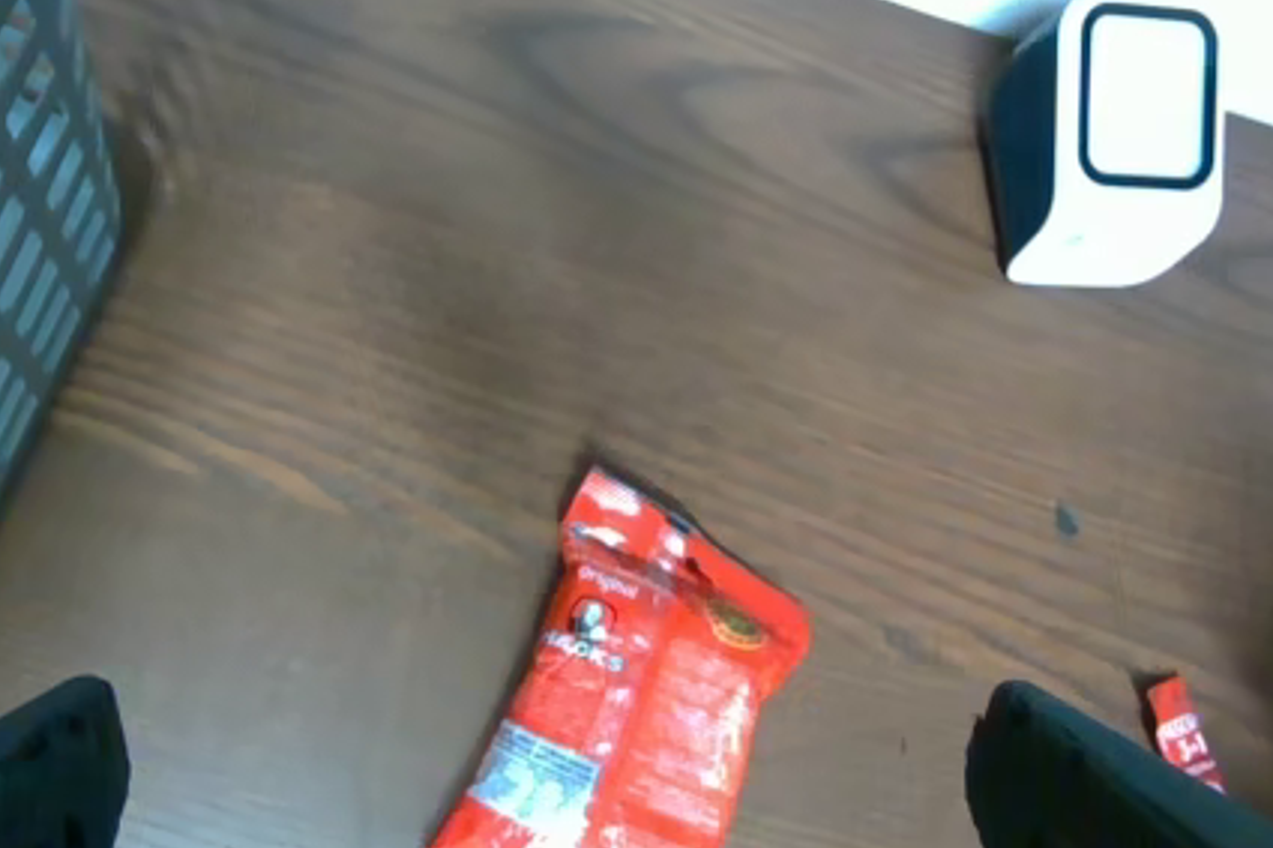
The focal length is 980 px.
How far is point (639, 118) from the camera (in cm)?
49.5
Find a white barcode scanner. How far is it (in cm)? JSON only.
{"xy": [1109, 136], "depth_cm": 44.6}
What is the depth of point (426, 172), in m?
0.466
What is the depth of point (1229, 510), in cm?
48.0
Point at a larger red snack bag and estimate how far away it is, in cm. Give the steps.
Pixel: (630, 735)
Edge pixels: (522, 672), (746, 764)
Size in the image = √((746 − 522)² + (764 − 672)²) = 242 px
True size ≈ 9.4 cm
Depth = focal length × true size / size in the image = 980 × 9.4 / 242 = 38.1 cm
